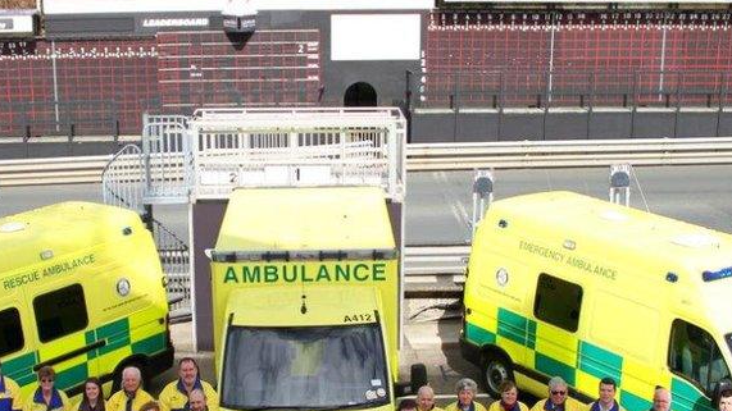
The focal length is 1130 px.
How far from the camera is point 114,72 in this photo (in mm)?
28387

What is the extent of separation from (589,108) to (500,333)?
54.8 ft

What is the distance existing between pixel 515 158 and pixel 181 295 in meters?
12.4

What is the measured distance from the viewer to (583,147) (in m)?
26.6

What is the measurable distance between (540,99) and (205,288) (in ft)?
55.4

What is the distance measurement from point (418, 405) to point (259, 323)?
5.57 feet

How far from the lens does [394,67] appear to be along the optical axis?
29.3 metres

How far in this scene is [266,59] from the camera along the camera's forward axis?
2897cm

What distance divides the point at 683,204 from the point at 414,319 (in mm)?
8657

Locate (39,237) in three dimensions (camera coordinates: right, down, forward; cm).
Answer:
(-351, 34, 1195)

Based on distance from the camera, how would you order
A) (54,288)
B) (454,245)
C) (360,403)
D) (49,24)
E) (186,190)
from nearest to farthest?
(360,403) → (54,288) → (186,190) → (454,245) → (49,24)

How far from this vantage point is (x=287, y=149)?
1479cm

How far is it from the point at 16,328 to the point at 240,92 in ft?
59.6

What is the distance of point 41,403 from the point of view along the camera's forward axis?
9.85 m

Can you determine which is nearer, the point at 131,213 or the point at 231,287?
the point at 231,287

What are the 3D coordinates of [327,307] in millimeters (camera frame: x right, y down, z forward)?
(-354, 942, 10326)

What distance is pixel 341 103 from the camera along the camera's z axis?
2955 cm

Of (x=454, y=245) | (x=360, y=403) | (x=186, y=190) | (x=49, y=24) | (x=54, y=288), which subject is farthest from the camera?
(x=49, y=24)

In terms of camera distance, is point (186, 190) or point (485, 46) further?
point (485, 46)

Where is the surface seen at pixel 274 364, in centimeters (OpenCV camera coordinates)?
(-81, 142, 1003)

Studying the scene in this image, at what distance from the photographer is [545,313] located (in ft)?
40.1

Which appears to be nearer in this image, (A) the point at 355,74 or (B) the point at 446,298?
(B) the point at 446,298

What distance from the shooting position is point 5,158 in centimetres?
2690
